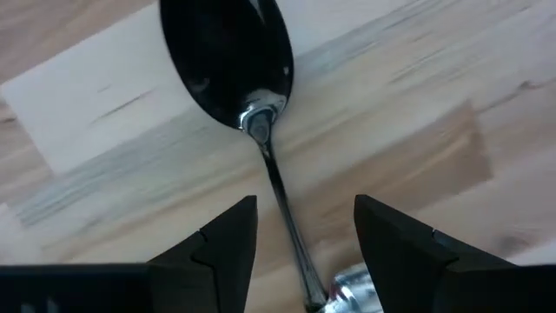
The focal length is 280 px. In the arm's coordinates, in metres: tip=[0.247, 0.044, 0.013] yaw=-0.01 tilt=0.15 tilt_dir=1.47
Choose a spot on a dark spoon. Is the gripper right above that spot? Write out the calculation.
Dark spoon: pixel (224, 34)
Where the gripper would land: (301, 189)
Error right in the picture ≈ -0.032 m
Error up in the picture ≈ 0.067 m
Picture right, in the arm's axes = (cos(yaw), sin(yaw)) = (cos(-0.01), sin(-0.01)) = (1.000, -0.010)
Picture up, in the arm's axes = (-sin(yaw), cos(yaw)) = (0.010, 1.000)
Move = error right × picture right + error up × picture up = -0.032 × (1.000, -0.010) + 0.067 × (0.010, 1.000) = (-0.031, 0.067) m
New position = tip + move = (0.247, 0.044) + (-0.031, 0.067) = (0.216, 0.111) m
Length of the move = √((-0.031)² + 0.067²) = 0.074 m
Lined up (within 0.02 m)? 0.074 ≥ 0.02, so no
